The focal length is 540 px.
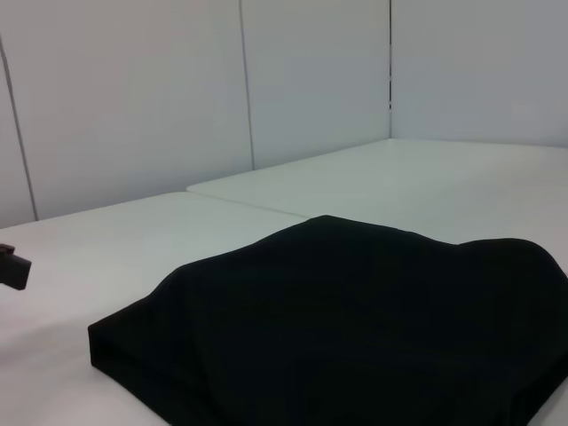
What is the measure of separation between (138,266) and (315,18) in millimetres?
707

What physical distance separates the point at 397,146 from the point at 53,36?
2.287 ft

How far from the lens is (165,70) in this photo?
35.11 inches

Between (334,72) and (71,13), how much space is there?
20.79 inches

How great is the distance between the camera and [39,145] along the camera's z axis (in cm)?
80.1

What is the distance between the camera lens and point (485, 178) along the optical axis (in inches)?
32.26

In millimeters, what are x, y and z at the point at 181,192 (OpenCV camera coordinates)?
(-177, -36, 880)

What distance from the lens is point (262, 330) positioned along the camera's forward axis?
376 mm

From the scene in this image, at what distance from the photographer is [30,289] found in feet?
1.649

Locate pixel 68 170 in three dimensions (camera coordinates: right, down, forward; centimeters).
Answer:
(-33.9, -6.7, 83.4)

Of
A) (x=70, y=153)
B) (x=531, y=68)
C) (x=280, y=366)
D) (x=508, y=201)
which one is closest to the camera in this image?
(x=280, y=366)

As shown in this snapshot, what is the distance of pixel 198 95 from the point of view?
939 mm

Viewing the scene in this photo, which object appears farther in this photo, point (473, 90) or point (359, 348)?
point (473, 90)

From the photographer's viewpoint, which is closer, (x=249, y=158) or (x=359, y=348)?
(x=359, y=348)

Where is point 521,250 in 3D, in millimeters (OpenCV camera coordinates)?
(201, 32, 470)

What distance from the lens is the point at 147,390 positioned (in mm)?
316

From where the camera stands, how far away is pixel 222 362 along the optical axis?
0.340 m

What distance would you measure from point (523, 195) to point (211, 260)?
43.1cm

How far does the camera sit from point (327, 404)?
0.975 ft

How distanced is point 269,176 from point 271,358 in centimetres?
64.0

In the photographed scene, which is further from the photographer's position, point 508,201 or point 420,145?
point 420,145

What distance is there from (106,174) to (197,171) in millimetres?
164

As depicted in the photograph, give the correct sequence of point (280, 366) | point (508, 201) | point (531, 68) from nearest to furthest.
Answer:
point (280, 366) → point (508, 201) → point (531, 68)
